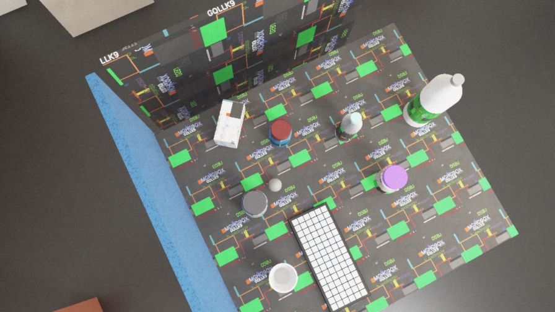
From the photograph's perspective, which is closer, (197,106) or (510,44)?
(197,106)

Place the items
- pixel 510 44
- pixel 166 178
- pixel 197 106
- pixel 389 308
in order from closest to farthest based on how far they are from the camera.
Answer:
pixel 166 178 → pixel 197 106 → pixel 389 308 → pixel 510 44

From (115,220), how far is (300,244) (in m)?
1.146

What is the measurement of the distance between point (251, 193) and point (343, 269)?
35.5 cm

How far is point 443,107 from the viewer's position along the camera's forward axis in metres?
1.222

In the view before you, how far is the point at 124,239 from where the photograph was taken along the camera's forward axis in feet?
6.922

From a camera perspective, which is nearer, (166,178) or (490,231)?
(166,178)

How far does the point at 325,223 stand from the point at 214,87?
2.377 feet

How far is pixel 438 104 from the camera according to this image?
3.976ft

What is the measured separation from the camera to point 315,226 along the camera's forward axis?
1.345m

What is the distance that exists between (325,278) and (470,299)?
45.05 inches

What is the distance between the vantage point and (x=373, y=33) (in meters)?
1.487

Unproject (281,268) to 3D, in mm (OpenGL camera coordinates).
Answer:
(12, -333, -1331)

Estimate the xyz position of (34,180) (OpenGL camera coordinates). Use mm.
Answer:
(-1154, -116, -2147)

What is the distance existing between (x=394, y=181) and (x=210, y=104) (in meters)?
0.917

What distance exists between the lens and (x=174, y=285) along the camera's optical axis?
208.0 centimetres

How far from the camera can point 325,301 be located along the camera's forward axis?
131.1 cm

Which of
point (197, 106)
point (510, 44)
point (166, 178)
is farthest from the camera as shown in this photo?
point (510, 44)

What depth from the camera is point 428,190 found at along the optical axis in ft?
4.577

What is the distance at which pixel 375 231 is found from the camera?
4.480 ft

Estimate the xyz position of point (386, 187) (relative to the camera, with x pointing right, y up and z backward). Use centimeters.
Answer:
(31.3, -9.2, -130.1)

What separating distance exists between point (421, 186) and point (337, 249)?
0.328 m

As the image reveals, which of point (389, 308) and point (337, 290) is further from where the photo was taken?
point (389, 308)
